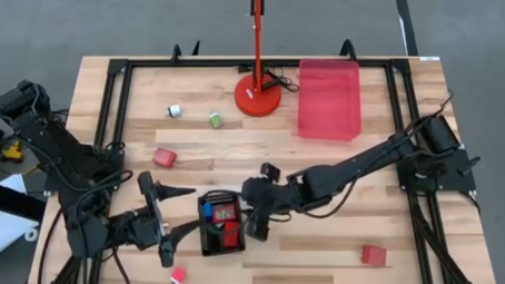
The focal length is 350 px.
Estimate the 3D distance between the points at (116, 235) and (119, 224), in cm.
2.1
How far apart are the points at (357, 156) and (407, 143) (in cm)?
9.5
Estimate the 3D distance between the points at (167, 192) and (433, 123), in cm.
51.9
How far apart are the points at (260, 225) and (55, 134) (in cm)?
50.5
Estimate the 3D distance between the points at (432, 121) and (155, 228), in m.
0.57
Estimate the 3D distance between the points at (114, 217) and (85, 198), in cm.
6.3
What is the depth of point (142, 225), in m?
0.59
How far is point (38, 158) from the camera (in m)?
0.65
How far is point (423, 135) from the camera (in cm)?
68.9
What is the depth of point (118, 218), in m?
0.65
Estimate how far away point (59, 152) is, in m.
0.66
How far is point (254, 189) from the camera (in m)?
0.79
